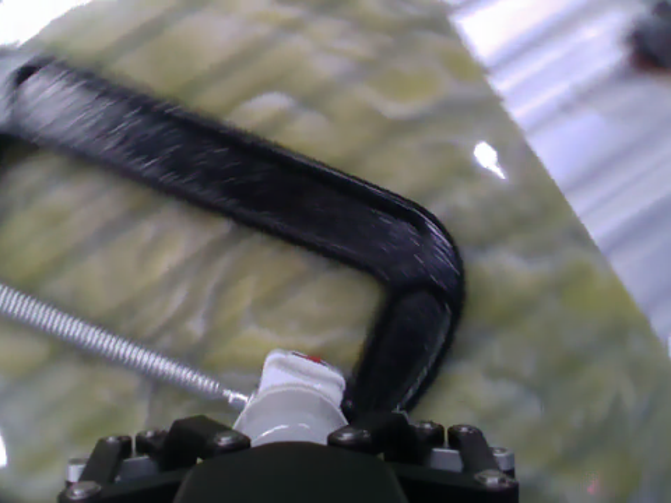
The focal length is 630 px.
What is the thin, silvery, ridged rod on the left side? It looks like a threaded metal screw rod.
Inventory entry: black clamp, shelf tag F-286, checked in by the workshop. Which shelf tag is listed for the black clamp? The black clamp's shelf tag is F-286.
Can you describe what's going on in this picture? A black gripper at the bottom edge is close to a white fitting at the end of a ridged metal rod. A thick, bent black piece lies on a shiny yellow-green patterned surface, and a pale, streaky surface shows at the upper right.
What's the camera depth reading for the small white socket fitting at (306, 369)? Round it. 31 centimeters
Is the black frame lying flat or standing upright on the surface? Lying flat
